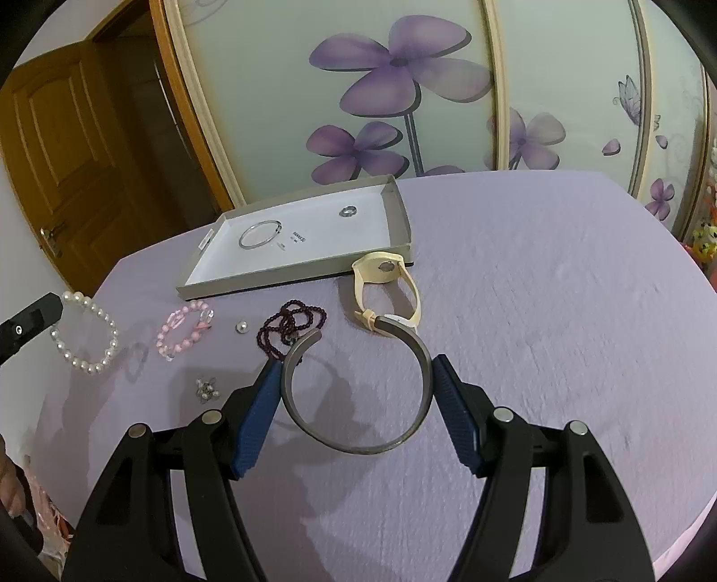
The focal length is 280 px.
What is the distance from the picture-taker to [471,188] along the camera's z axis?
14.89 inches

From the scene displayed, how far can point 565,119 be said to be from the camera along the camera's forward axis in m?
0.58

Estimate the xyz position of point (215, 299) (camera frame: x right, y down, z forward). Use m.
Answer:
(-0.173, 0.010, 0.305)

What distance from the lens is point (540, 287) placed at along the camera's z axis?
22.5 centimetres

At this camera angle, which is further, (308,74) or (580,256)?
(308,74)

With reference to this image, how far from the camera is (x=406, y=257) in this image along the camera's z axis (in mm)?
269

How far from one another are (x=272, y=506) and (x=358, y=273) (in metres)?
0.20

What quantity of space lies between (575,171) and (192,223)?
2350mm

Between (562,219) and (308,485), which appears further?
(562,219)

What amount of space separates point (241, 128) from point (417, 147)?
499 mm

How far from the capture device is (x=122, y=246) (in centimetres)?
111.5

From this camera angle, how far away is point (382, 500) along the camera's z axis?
5.34 inches

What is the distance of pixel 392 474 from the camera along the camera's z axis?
0.15m

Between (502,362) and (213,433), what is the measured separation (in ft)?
0.64

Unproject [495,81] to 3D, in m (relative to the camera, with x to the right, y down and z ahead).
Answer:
(0.373, -0.567, 0.518)

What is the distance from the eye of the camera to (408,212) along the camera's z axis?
1.167ft
